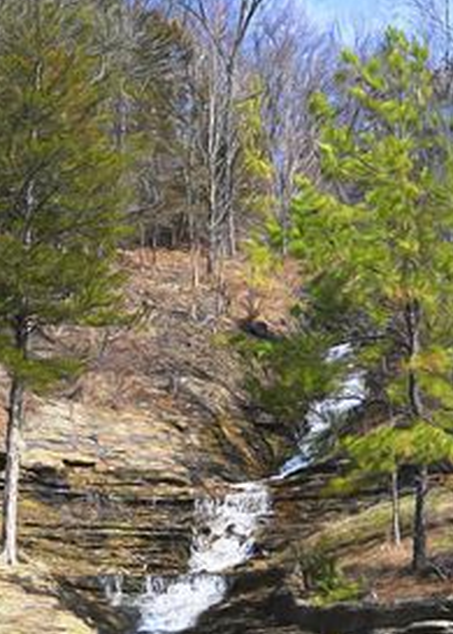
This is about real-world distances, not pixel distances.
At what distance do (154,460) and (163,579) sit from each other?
608cm

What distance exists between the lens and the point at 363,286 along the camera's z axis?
2319cm

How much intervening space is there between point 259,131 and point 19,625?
107ft

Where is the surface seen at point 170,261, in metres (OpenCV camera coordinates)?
(-2.19, -2.16, 46.16)

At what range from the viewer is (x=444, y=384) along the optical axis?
21860 mm

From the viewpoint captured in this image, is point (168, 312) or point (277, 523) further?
point (168, 312)

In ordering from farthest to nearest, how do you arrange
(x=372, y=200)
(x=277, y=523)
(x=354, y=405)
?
(x=354, y=405), (x=277, y=523), (x=372, y=200)

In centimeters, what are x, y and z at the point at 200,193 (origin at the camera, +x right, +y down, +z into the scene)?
(-103, -482, 4677)

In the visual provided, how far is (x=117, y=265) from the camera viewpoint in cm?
4201

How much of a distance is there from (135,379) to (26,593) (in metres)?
12.9

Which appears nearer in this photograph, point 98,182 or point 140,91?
point 98,182

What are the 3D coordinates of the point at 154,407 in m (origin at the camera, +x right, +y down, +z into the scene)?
(-2.07, 2.60, 33.69)

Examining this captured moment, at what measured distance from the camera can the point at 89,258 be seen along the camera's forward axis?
86.2 ft

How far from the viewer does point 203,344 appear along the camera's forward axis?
37.8m

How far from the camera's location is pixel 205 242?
48.1 m

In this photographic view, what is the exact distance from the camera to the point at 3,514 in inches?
984

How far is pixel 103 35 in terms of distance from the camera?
42041 millimetres

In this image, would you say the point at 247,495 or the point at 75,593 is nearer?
the point at 75,593

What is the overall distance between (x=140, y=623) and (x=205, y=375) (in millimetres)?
13503

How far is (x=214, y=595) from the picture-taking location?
2442 cm

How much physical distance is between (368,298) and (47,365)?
7066 mm

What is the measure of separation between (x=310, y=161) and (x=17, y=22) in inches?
949

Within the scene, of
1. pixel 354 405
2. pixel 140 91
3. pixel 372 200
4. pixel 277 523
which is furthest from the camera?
pixel 140 91
